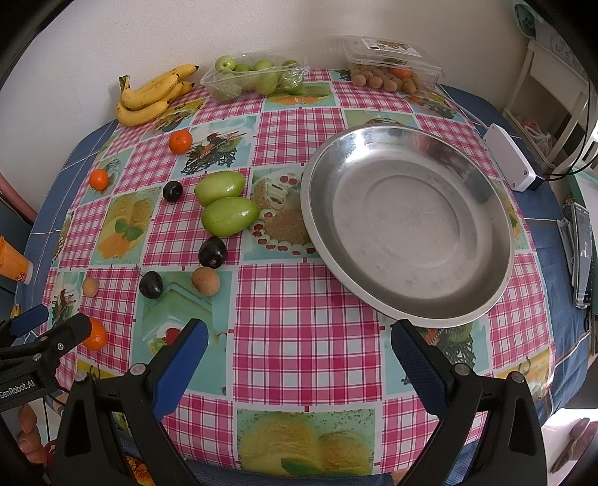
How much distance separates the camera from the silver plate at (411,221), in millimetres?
216 mm
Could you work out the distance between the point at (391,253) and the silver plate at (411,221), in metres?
0.047 m
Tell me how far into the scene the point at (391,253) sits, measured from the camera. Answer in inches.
8.0 in
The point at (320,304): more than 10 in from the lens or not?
no
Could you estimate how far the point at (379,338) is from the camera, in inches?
6.9 in
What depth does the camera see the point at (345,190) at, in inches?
9.2 in
